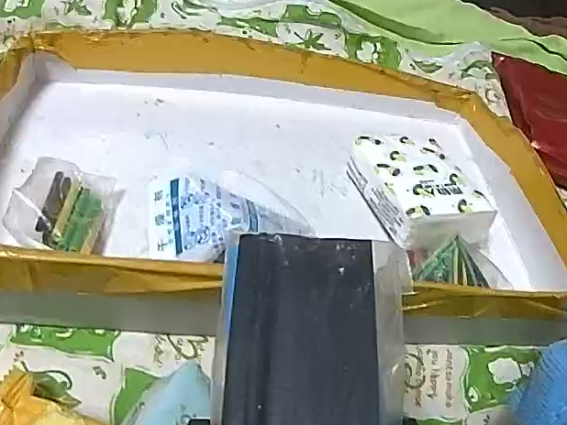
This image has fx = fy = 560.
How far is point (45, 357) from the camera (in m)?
0.197
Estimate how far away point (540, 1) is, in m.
1.002
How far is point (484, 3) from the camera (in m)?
1.021
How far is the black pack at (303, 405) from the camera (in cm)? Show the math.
True span ≈ 3.7 cm
Edge pixels: (220, 403), (401, 409)
Apparent span = √((401 − 220)² + (409 − 403)²) = 181 px
Distance = focal length × true span ÷ apparent span = 560 × 3.7 ÷ 181 = 11.4 cm
